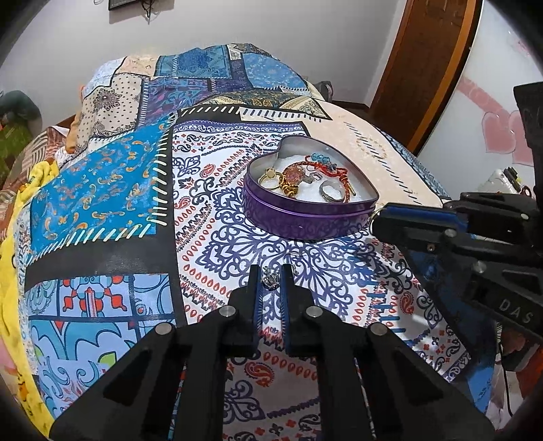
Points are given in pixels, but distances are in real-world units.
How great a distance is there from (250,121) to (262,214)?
0.524 ft

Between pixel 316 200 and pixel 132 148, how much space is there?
215 millimetres

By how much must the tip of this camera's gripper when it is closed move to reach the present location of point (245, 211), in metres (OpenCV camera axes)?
(-0.019, -0.040, 0.021)

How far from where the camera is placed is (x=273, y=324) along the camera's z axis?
0.111m

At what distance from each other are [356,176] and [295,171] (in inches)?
2.16

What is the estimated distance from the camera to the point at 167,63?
0.477m

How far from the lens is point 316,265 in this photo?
0.455 ft

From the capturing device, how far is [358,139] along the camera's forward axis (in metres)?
0.284

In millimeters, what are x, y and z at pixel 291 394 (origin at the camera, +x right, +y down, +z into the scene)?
(10, 96, 83)

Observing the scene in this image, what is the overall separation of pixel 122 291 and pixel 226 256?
0.076 m

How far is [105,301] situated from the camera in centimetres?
9.2

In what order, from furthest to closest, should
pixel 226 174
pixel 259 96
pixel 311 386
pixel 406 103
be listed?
1. pixel 406 103
2. pixel 259 96
3. pixel 226 174
4. pixel 311 386

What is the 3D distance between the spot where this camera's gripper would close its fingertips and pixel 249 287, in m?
0.036

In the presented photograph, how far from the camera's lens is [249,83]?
541mm

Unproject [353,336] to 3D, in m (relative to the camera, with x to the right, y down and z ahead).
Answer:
(0.030, 0.044, 0.064)

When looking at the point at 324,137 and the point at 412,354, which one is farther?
the point at 324,137

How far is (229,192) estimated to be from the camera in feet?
0.539

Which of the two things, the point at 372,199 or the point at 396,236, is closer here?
the point at 396,236

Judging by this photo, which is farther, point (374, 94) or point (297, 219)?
point (374, 94)

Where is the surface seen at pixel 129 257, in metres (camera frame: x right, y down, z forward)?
(-0.097, 0.026, 0.116)

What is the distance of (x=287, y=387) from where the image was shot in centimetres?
8.7

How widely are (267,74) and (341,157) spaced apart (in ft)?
1.934

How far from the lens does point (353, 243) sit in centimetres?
14.9

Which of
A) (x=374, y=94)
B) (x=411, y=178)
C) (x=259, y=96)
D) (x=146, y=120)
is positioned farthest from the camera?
(x=374, y=94)

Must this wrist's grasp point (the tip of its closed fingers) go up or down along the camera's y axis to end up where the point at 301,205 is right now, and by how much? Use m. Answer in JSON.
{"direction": "up", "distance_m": 0.043}

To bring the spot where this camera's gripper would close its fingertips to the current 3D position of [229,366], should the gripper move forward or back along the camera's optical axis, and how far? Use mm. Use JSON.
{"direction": "back", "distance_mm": 33}

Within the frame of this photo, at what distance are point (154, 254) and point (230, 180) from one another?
0.086 m
